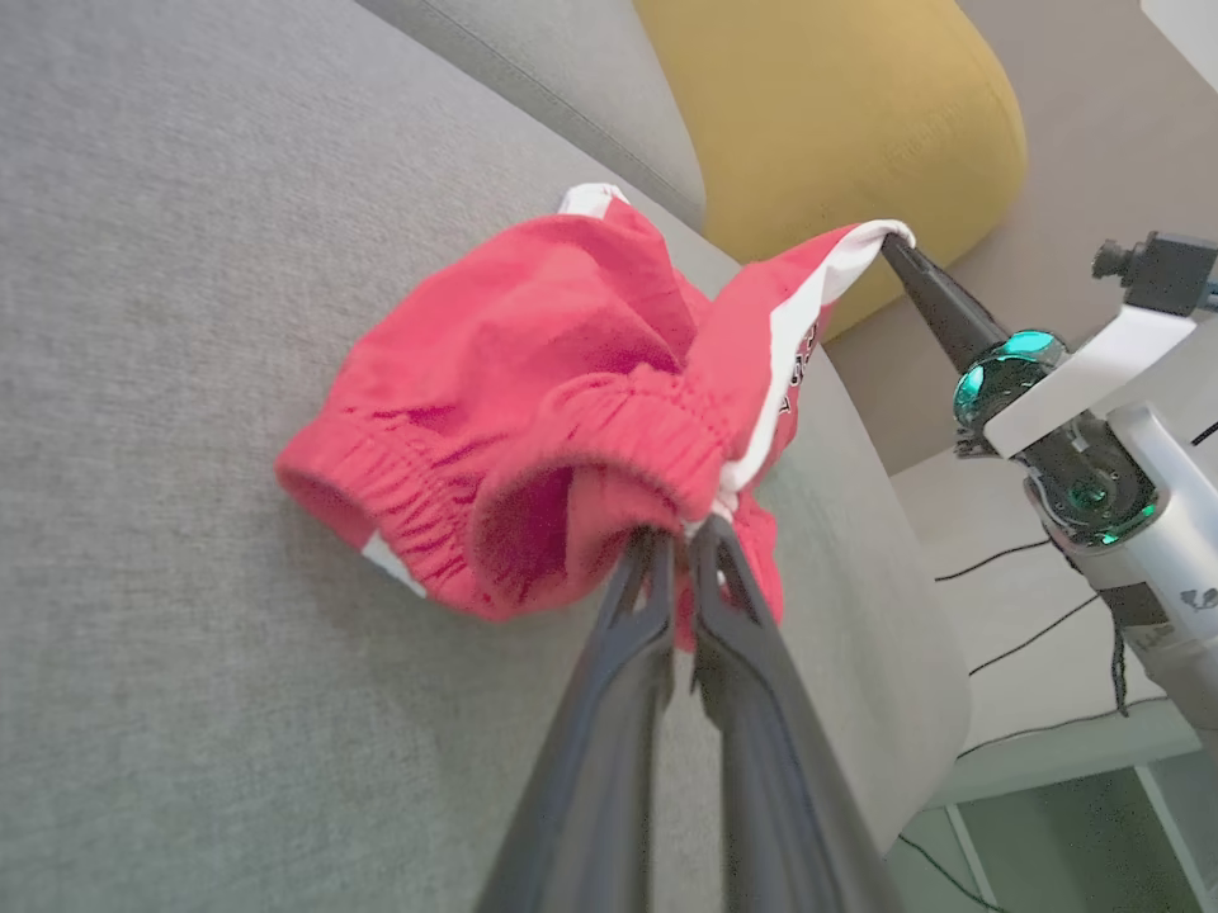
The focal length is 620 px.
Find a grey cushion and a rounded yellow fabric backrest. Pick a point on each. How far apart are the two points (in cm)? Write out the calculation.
Grey cushion: pixel (190, 727), depth ≈ 12.1 cm
Rounded yellow fabric backrest: pixel (845, 97), depth ≈ 68.3 cm
Difference across the image ≈ 56.0 cm
Depth difference = 68.3 - 12.1 = 56.2 cm
Straight-line distance = √(difference across the image² + depth difference²) = √(56.0² + 56.2²) = 79.3 cm
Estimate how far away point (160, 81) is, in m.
0.177
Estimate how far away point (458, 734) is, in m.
0.165
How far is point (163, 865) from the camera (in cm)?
10.9
